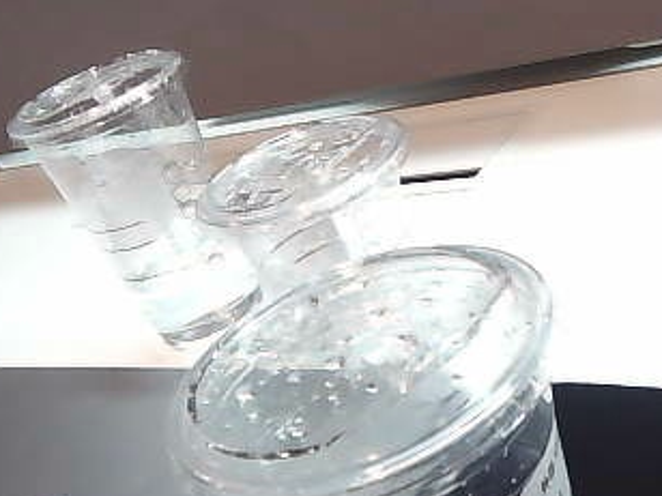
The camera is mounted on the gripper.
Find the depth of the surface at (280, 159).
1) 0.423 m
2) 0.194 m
1) 0.423 m
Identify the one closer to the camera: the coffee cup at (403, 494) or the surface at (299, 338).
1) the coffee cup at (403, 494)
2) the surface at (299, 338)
1) the coffee cup at (403, 494)
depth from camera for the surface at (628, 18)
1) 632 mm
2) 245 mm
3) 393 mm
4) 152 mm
1) 632 mm
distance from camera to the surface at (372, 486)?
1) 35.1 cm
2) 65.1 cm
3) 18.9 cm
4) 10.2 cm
3) 18.9 cm
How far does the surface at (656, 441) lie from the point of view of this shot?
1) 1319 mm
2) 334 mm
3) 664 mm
2) 334 mm
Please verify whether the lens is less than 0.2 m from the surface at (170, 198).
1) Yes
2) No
2) No
